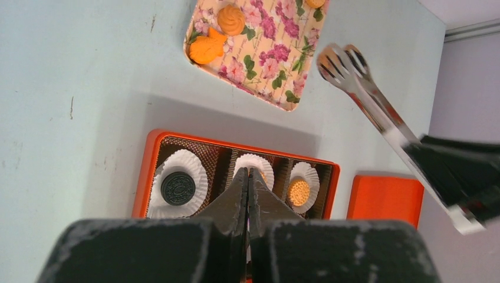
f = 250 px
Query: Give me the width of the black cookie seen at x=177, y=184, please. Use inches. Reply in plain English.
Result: From the image, the width of the black cookie seen at x=177, y=184 is estimated at 1.8 inches.
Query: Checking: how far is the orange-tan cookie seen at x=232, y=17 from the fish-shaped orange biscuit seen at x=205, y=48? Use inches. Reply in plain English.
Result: The Euclidean distance from the orange-tan cookie seen at x=232, y=17 to the fish-shaped orange biscuit seen at x=205, y=48 measures 2.6 inches.
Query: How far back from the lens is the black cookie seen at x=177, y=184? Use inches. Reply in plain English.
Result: Measured from the camera, the black cookie seen at x=177, y=184 is 13.5 inches away.
